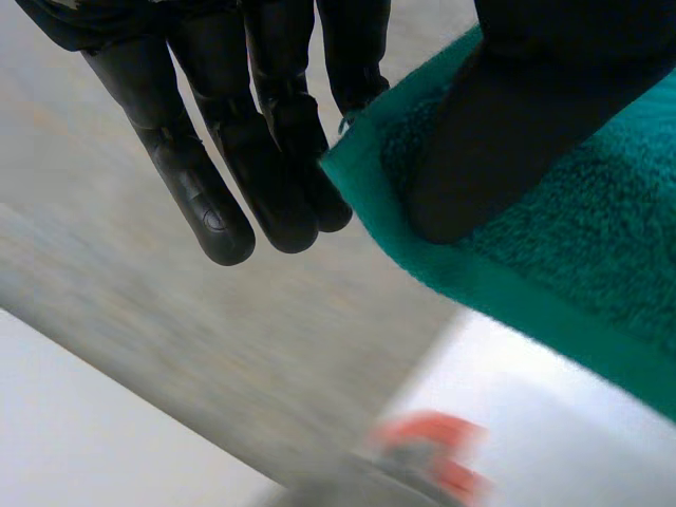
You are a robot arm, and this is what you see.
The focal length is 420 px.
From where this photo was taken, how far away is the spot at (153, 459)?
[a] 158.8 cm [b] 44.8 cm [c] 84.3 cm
[b]
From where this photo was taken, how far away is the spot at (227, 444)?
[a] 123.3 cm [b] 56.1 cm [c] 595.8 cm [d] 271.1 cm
[b]
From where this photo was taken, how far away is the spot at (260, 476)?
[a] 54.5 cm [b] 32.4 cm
[a]
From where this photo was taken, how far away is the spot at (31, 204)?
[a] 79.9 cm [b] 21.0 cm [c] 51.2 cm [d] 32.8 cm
[c]
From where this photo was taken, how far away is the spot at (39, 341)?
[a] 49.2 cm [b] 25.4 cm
[a]
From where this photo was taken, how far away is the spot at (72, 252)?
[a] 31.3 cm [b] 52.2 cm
[b]
